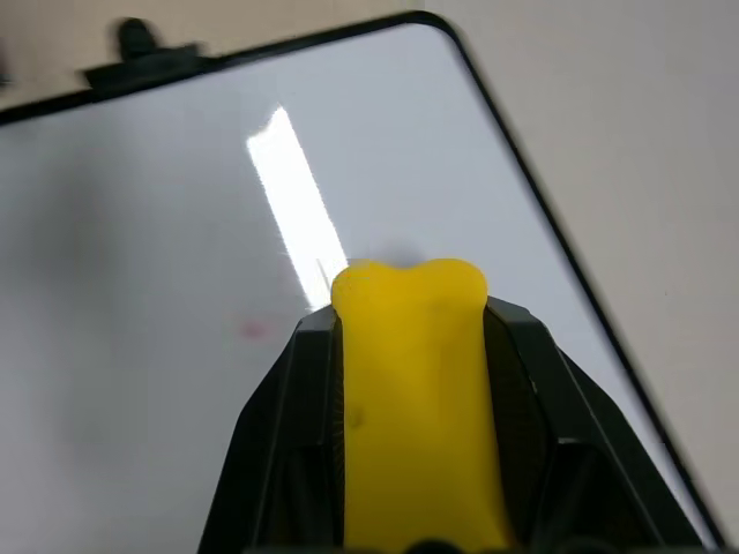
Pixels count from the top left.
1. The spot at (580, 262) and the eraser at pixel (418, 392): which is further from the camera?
the spot at (580, 262)
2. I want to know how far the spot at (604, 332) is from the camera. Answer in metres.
0.121 m
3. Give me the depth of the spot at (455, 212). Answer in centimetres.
12.2 cm
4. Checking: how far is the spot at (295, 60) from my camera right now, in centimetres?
12.7 cm
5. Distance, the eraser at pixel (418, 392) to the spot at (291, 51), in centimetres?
10.0 cm
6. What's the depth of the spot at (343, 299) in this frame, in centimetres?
9.1 cm
